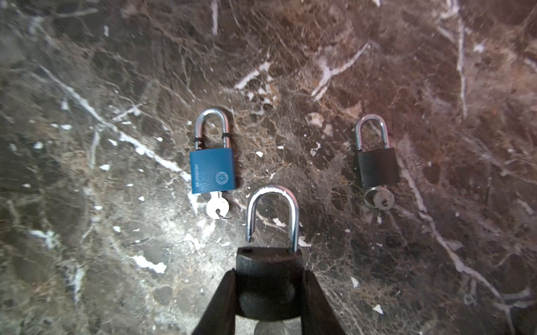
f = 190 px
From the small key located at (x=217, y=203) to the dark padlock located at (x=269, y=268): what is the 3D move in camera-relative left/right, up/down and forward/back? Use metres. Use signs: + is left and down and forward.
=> (-0.044, 0.015, -0.080)
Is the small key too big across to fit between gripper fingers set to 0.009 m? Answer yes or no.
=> yes
